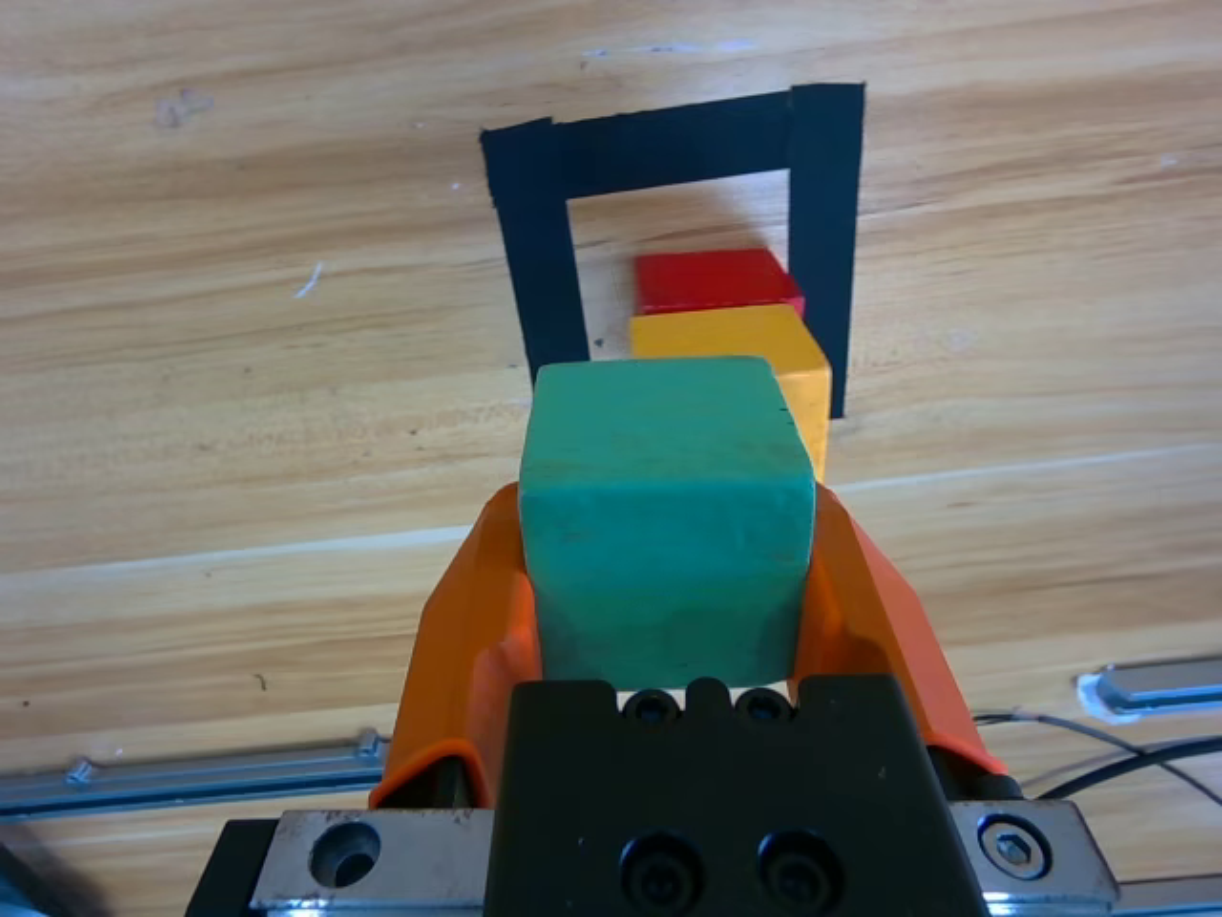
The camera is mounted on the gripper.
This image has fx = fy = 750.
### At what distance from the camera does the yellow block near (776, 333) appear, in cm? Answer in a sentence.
It's roughly 17.0 centimetres from the lens.

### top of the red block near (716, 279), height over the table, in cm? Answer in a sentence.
Its top is 3.8 centimetres up.

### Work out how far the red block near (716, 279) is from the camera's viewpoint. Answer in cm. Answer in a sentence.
That's 20.0 centimetres.

